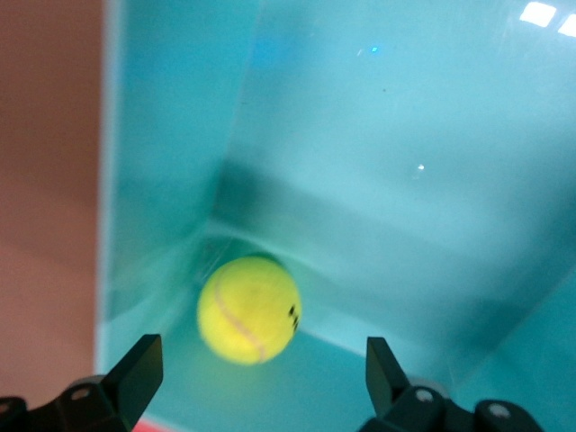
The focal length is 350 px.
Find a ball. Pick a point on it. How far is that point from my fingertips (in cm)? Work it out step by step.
Where the fingertips would meet: pixel (267, 344), depth: about 16.4 cm
Ball: pixel (248, 310), depth: about 20.4 cm
Ahead = object depth - fingertip depth = 20.4 - 16.4 = 4.0 cm
Right of the fingertips: about -1.3 cm
Down from the fingertips: about -0.6 cm
Distance = sqrt(ahead^2 + right^2 + down^2) = sqrt(4.0^2 + (-1.3)^2 + (-0.6)^2) = 4.2 cm
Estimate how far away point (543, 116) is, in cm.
16.6
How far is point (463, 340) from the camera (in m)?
0.238
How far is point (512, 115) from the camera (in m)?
0.169
